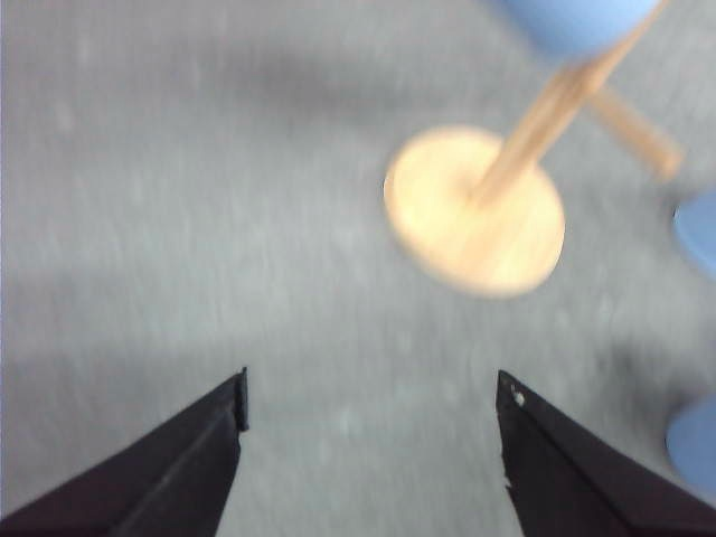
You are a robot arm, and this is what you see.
what depth is the peg stand near column 476, row 206 at
In cm, please. Answer: 40.1 centimeters.
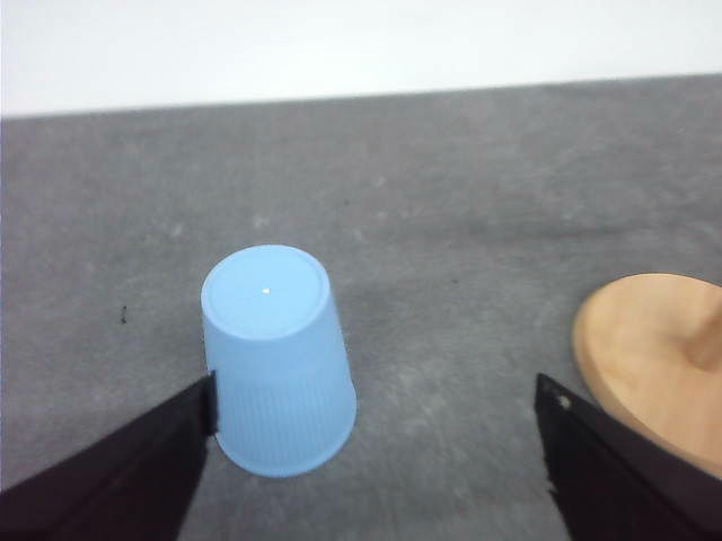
what depth is the tabletop near column 451, row 225 at
In cm, please. Answer: 43.0 centimeters.
